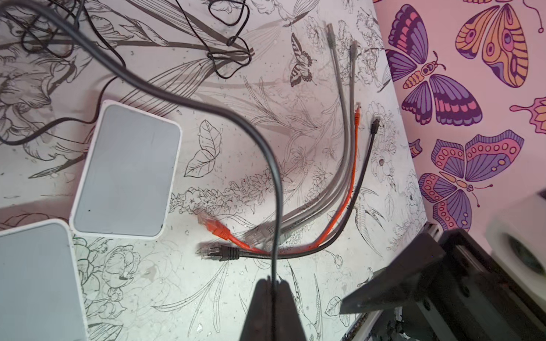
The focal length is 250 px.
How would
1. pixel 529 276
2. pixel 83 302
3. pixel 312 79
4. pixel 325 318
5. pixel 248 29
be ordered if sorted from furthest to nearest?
pixel 312 79 → pixel 325 318 → pixel 248 29 → pixel 83 302 → pixel 529 276

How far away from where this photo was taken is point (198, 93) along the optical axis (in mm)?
281

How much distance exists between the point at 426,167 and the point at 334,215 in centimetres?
42.4

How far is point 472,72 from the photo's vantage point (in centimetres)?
56.4

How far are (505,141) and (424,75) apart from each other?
22.5cm

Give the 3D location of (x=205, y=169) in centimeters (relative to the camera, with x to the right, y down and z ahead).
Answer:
(-7.6, -0.2, 27.9)

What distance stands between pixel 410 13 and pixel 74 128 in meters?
0.748

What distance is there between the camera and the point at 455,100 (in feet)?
1.970

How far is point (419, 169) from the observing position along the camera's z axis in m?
0.702

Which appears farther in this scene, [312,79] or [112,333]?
[312,79]

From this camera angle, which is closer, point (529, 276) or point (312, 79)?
point (529, 276)

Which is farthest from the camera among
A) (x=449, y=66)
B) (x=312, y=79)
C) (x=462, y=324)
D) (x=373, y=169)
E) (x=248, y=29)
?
(x=449, y=66)

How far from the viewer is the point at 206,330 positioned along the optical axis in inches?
10.45

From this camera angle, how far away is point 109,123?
20.4cm

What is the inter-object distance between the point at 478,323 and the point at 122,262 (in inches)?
10.49

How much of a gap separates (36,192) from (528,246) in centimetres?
29.8

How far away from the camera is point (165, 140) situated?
231mm

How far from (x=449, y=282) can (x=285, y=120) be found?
258mm

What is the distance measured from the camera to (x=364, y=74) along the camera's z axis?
0.549m

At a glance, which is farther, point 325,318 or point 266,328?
point 325,318

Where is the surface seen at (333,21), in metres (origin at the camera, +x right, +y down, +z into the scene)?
(0.124, -0.287, 0.490)

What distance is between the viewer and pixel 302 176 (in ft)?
1.250

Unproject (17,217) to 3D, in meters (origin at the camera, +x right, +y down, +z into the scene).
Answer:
(-0.186, 0.032, 0.182)
